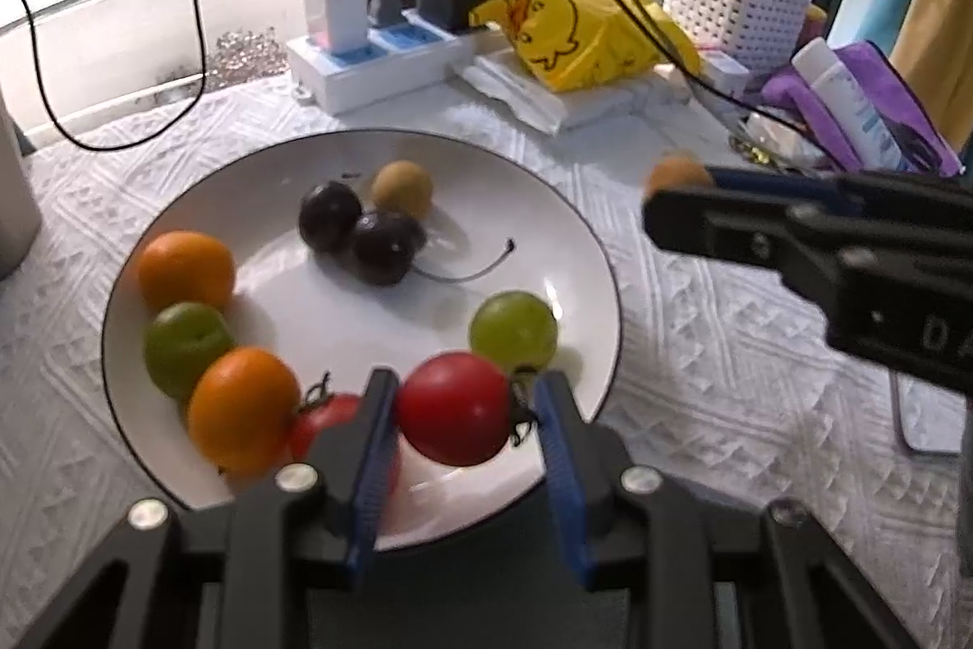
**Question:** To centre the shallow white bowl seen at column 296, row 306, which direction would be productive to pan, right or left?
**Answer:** Left.

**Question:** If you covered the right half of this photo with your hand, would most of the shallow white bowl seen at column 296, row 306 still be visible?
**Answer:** Yes.

